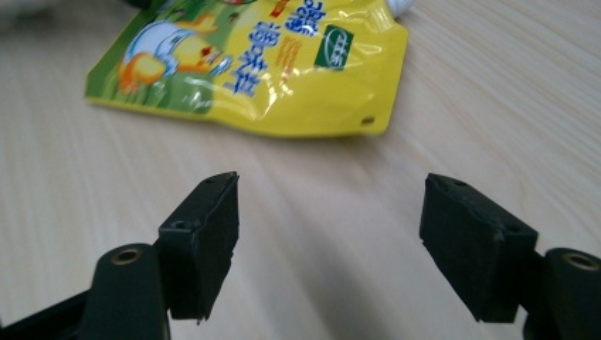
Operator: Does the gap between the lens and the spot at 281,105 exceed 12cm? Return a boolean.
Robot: True
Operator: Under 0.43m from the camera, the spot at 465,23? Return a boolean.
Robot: True
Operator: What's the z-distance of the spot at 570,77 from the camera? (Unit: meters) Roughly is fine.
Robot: Roughly 0.19m from the viewpoint.
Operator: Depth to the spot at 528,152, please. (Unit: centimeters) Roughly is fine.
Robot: The camera is 17cm from the spot at 528,152.
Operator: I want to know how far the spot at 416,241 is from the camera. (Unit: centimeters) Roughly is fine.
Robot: About 15cm.
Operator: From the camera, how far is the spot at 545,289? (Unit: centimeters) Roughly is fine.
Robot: Maybe 6cm.
